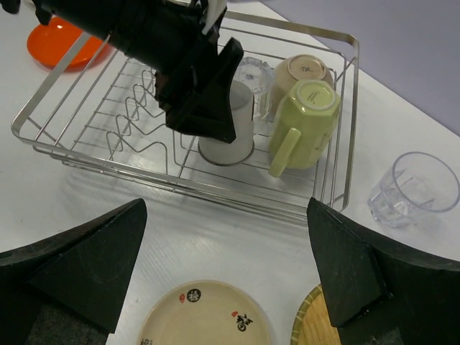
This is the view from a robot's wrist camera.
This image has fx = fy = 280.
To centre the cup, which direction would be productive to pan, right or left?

right

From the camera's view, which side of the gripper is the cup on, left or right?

right

